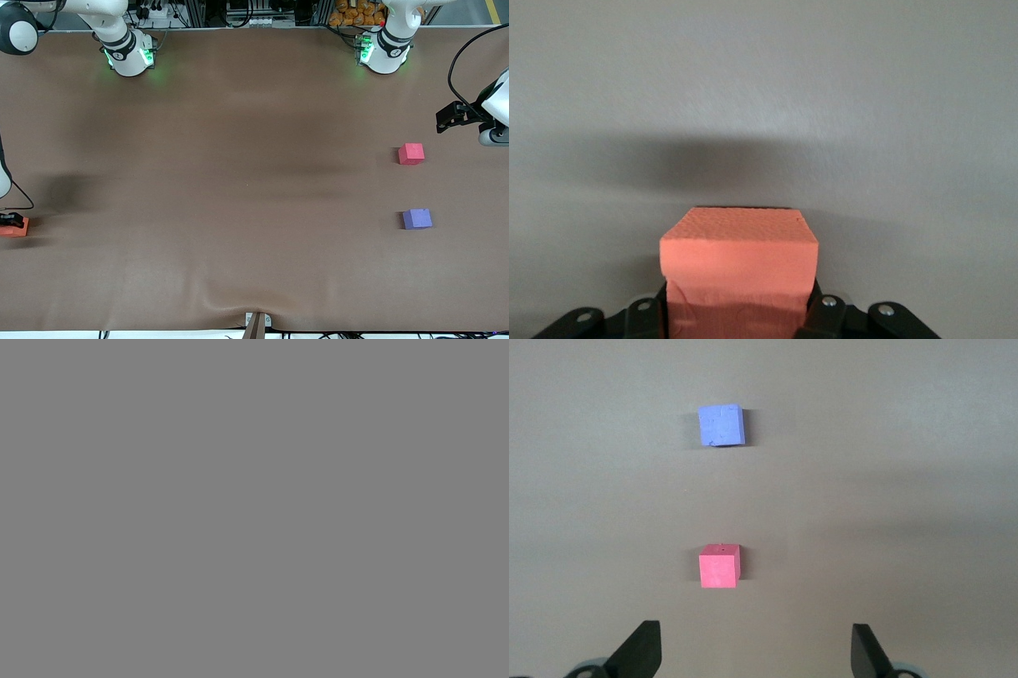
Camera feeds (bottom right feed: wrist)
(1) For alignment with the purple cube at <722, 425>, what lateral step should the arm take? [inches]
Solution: left 2.9 inches
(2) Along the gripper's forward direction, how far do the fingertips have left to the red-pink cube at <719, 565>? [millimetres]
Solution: 378 millimetres
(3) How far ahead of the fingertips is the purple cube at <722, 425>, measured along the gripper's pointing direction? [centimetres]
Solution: 34.8 centimetres
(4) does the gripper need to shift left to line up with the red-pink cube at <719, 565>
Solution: yes
